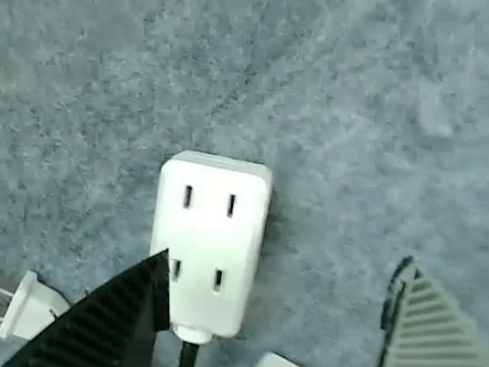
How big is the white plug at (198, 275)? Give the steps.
True span ≈ 5.6 cm
Edges: (186, 341), (220, 158)
Span in pixels = √((220 − 186)² + (341 − 158)²) = 186 px
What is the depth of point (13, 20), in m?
0.14
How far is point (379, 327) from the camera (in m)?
0.16
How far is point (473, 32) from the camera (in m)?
0.12
